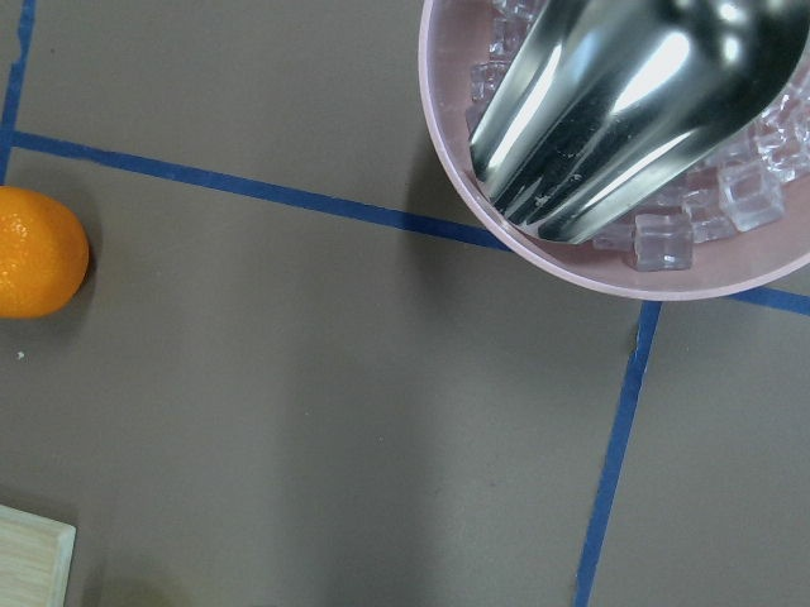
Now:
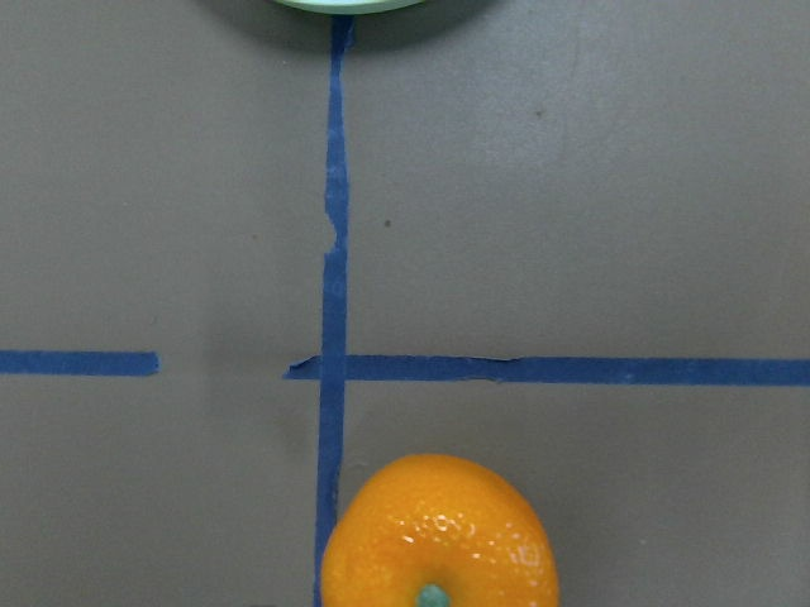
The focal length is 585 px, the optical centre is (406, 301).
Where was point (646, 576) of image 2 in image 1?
[157, 292]
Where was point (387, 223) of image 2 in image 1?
[52, 50]
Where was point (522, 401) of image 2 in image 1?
[109, 178]
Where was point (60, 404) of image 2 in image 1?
out of view
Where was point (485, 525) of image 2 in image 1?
[17, 218]
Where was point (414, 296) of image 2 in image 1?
[60, 101]
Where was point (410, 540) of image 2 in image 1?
out of view
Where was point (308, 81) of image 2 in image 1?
out of view
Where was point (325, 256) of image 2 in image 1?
[12, 65]
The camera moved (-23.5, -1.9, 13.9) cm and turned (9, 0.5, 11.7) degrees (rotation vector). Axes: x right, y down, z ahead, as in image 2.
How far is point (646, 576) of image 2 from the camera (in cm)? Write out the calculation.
In image 1: (157, 292)
Lens distortion: small
Corrected for the turn = (157, 292) rotated by (-9, -0.5, -11.7) degrees = (160, 437)
Parallax in x = 160 - 646 = -486 px
Pixels from centre = 160 - 406 = -246 px
Depth = (focal length * move right - pixels from centre * move ahead) / parallax = (585 * (-23.5) - (-246) * 13.9) / (-486) = (-13747.5 - (-3419.4)) / (-486) = -10328.1 / (-486) = 21.3 cm
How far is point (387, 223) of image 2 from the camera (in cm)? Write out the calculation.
In image 1: (52, 50)
Lens distortion: small
Corrected for the turn = (52, 50) rotated by (-9, -0.5, -11.7) degrees = (28, 224)
Parallax in x = 28 - 387 = -359 px
Pixels from centre = 28 - 406 = -378 px
Depth = (focal length * move right - pixels from centre * move ahead) / parallax = (585 * (-23.5) - (-378) * 13.9) / (-359) = (-13747.5 - (-5254.2)) / (-359) = -8493.3 / (-359) = 23.7 cm
